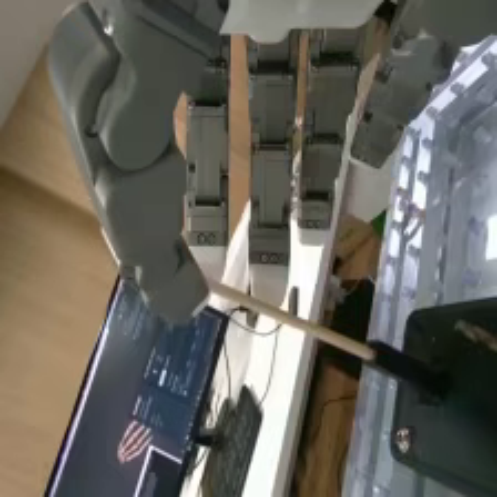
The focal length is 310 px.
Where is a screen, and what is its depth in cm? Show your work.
Position in the image: (127, 389)
Endpoints: (80, 386), (198, 426)
Apparent span = √((198 - 80)² + (426 - 386)²) = 125 px
Actual span ≈ 32.9 cm
Distance = focal length × actual span / apparent span = 310 × 32.9 / 125 = 81.6 cm
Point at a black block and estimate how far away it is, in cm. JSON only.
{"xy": [460, 411], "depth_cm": 14.8}
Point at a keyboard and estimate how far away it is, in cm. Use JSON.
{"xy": [234, 444], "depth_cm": 69.2}
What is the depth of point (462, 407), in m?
0.148
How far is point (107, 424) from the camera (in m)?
0.804
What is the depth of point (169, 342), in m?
0.843
